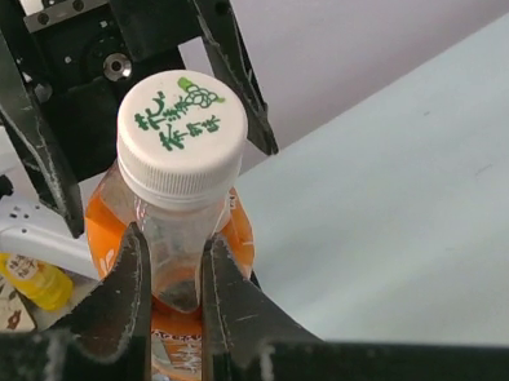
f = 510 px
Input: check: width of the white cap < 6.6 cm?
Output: yes
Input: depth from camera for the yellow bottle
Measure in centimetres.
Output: 83.0
